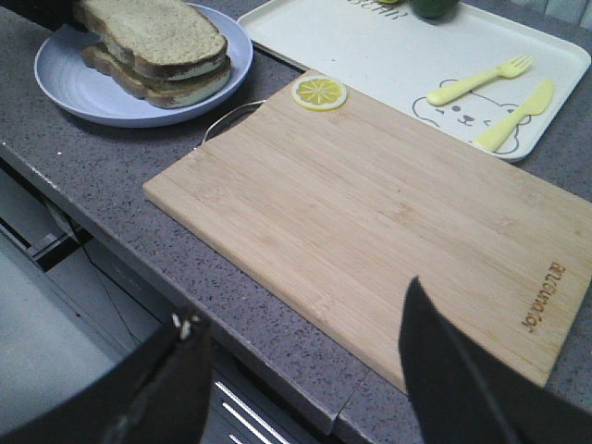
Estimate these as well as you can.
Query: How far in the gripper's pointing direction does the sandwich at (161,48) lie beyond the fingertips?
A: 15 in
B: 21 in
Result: A
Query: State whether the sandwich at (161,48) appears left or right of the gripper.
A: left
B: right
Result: A
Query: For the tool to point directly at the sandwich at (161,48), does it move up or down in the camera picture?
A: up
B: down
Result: A
